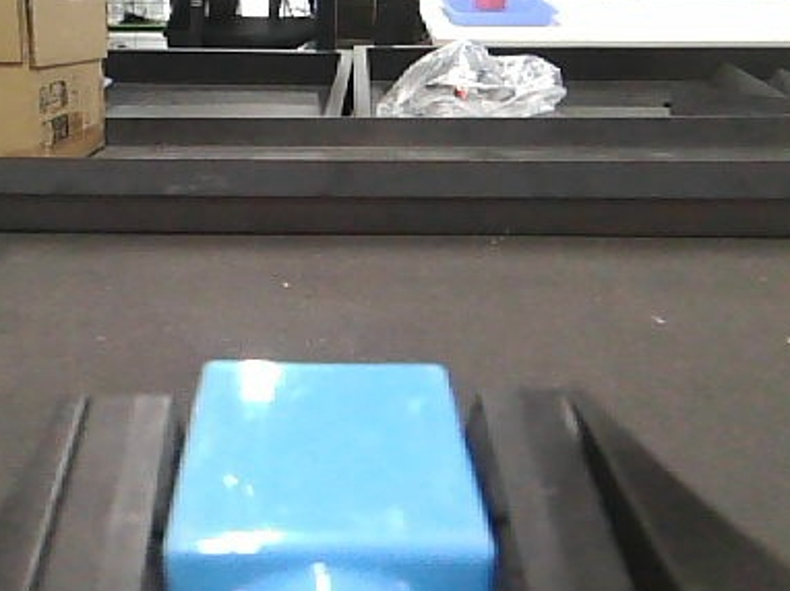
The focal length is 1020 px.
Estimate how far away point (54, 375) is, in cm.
71.3
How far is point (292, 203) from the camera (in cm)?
93.9
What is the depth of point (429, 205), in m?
0.931
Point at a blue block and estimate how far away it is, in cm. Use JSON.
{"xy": [325, 459], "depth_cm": 9.4}
